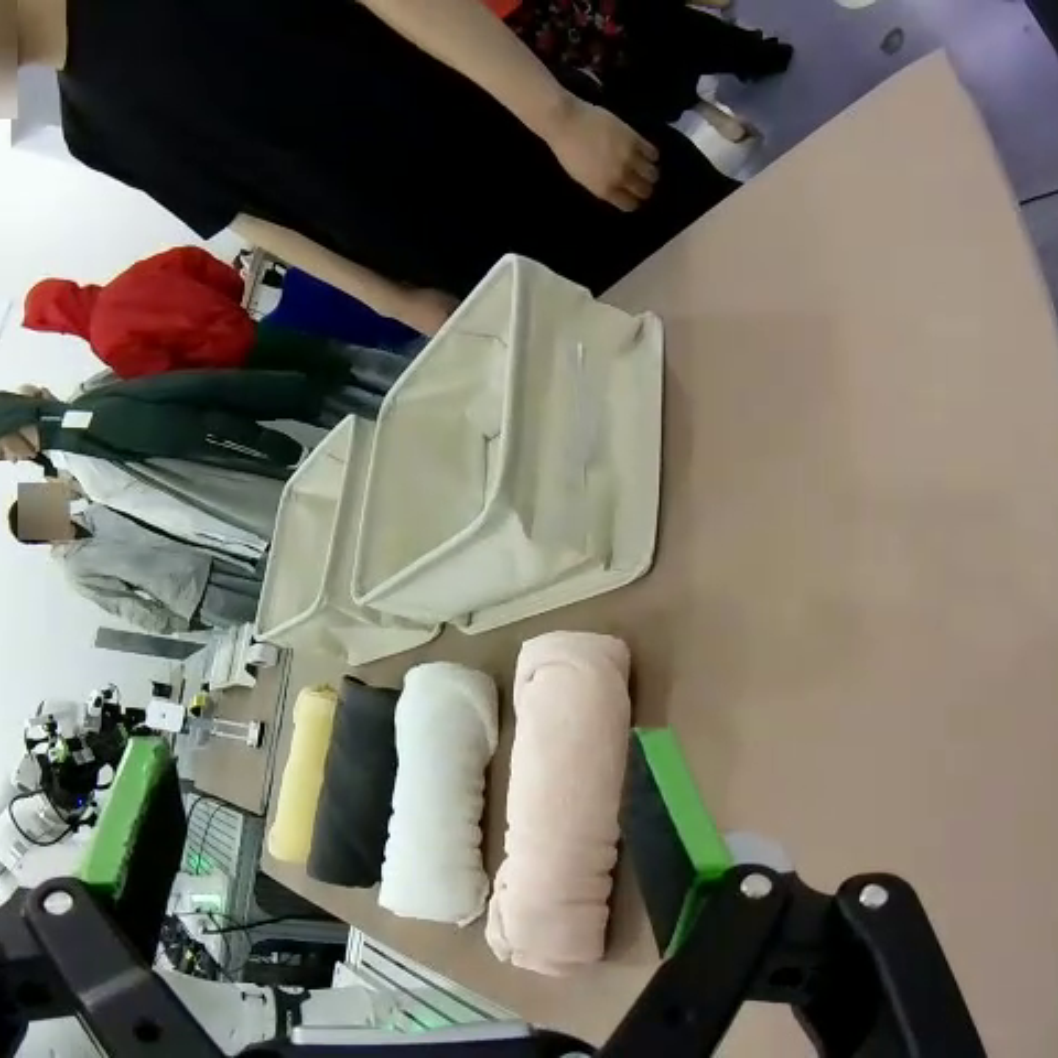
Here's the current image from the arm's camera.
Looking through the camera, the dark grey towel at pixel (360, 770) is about 78.1 cm away.
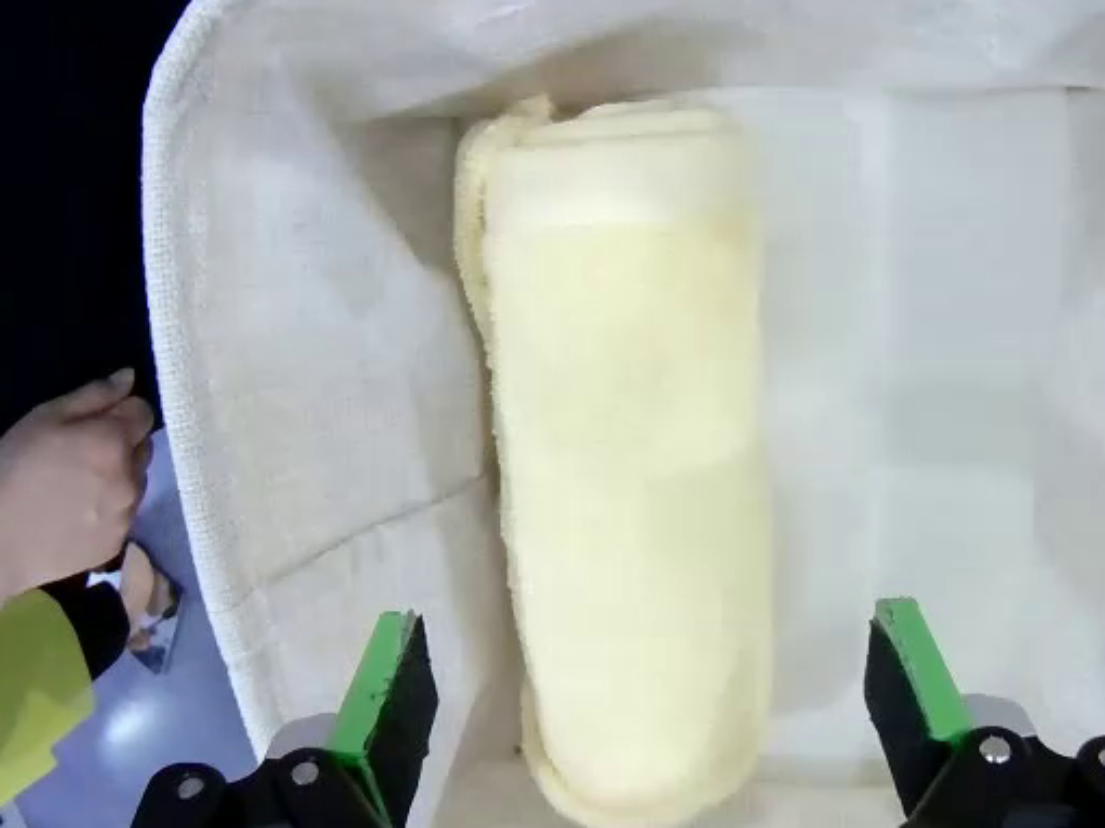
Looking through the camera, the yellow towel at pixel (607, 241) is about 17.6 cm away.
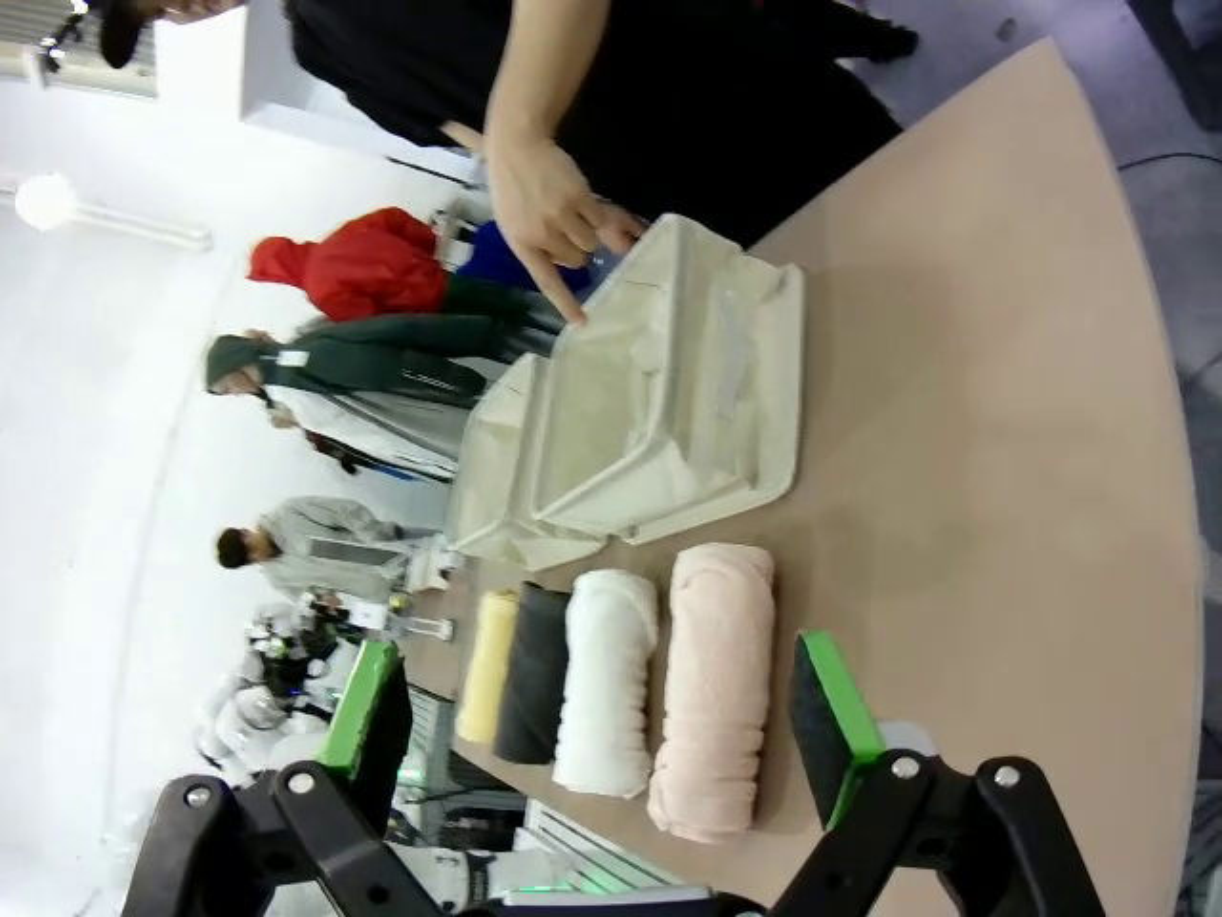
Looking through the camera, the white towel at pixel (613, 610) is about 62.7 cm away.
